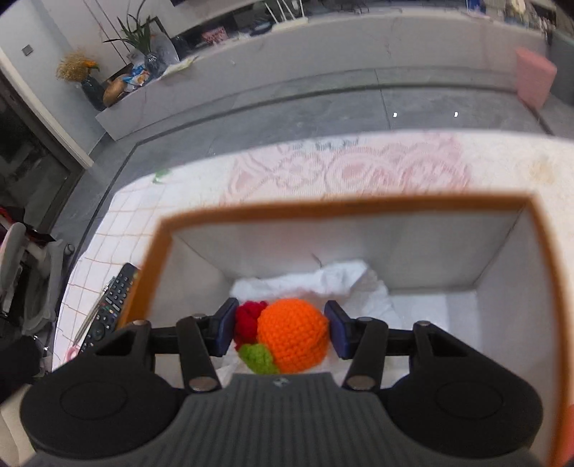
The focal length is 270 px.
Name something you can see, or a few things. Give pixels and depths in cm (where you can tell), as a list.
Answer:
- remote [111, 308]: 25.2 cm
- crocheted toy [292, 336]: 10.3 cm
- open orange-rimmed box [344, 206]
- crumpled white cloth [344, 280]: 15.8 cm

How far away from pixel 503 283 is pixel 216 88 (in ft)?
5.260

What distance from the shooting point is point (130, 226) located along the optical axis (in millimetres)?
340

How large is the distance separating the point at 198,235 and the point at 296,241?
54 mm

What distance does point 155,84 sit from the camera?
4.310 feet

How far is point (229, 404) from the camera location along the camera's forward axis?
0.161ft

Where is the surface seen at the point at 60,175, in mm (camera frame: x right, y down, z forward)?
(-1857, -550, 1606)

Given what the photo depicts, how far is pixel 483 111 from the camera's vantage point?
745 mm

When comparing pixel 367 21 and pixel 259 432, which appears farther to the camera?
pixel 367 21

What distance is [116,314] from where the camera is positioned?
0.247m

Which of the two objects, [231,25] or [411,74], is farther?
[231,25]

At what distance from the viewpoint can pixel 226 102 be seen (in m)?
1.345

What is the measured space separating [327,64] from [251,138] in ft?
1.907

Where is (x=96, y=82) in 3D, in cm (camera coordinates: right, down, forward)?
(-142.2, -120.9, 139.0)

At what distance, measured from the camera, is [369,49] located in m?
0.997

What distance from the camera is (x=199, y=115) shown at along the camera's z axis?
1377 mm

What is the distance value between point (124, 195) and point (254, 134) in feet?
2.566

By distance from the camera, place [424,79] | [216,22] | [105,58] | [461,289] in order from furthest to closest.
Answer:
1. [105,58]
2. [216,22]
3. [424,79]
4. [461,289]
